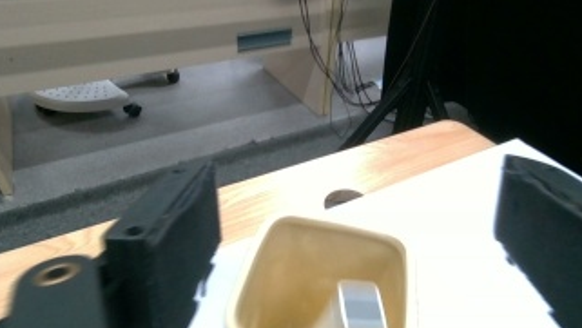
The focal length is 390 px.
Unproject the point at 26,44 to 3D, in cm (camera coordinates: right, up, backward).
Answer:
(-69.7, 31.7, -106.5)

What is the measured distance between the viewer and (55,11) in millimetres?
1050

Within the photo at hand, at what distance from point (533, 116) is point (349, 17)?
70.3cm

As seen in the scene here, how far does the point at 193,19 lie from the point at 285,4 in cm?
30.4

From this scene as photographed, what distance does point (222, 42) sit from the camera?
4.215 feet

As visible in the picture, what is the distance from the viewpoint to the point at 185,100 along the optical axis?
1764 millimetres

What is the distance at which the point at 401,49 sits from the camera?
1.32 meters

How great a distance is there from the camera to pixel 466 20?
124.0 centimetres

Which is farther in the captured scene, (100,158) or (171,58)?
(100,158)

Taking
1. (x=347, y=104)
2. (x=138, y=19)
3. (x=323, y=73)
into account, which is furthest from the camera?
(x=347, y=104)

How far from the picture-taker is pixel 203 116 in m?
1.66

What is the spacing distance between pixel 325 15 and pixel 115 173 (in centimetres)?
90.4

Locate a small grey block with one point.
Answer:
[361,310]

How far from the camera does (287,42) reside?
1374 millimetres

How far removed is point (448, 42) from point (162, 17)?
35.79 inches

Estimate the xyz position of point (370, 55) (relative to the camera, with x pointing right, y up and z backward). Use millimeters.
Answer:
(341, 463, -1644)

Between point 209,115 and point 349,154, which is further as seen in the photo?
point 209,115

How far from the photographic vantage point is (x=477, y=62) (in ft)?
4.07
